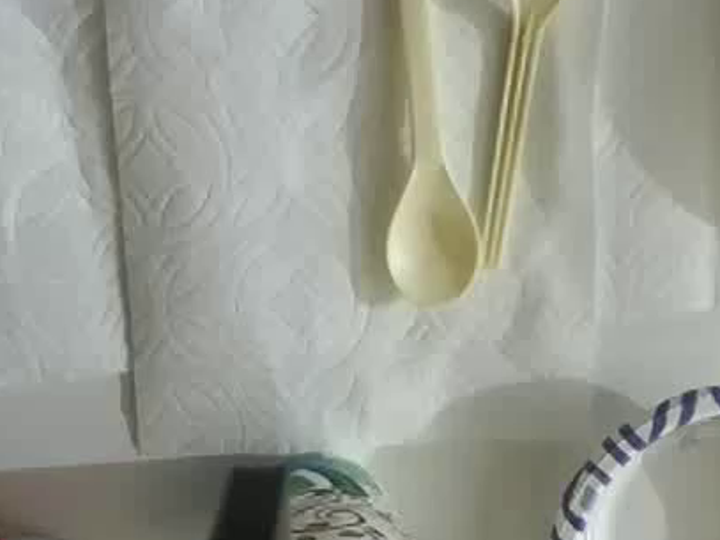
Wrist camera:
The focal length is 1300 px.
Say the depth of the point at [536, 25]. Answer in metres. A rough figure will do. 0.48 m.
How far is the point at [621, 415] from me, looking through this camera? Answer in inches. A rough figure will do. 21 in from the camera.
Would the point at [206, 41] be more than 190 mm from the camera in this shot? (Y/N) Y.
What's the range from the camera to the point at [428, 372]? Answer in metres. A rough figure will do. I'd estimate 0.51 m.
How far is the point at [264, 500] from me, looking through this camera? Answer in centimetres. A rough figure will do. 15 cm or so.
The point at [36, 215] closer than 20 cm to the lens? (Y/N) N.
